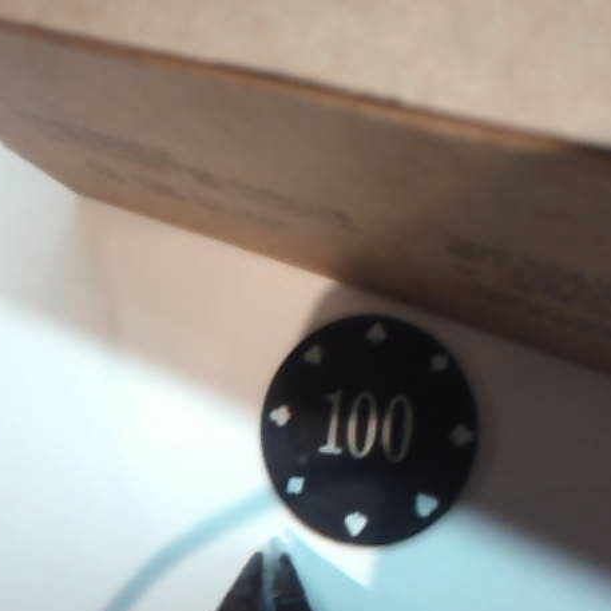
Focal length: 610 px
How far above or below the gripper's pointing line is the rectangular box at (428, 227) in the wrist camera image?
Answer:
up: 2.3 inches
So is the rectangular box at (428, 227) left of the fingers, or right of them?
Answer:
right
